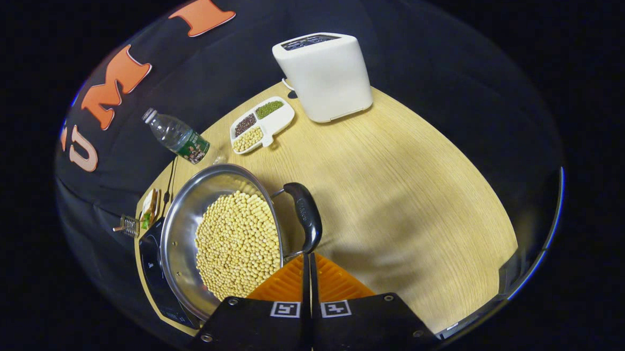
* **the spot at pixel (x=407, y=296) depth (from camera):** 11.0 cm.
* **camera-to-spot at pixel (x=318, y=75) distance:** 18.7 cm.
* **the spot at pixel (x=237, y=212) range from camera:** 22.6 cm.
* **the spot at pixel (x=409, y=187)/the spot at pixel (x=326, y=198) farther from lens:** The spot at pixel (x=326, y=198).
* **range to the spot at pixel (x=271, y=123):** 31.5 cm.
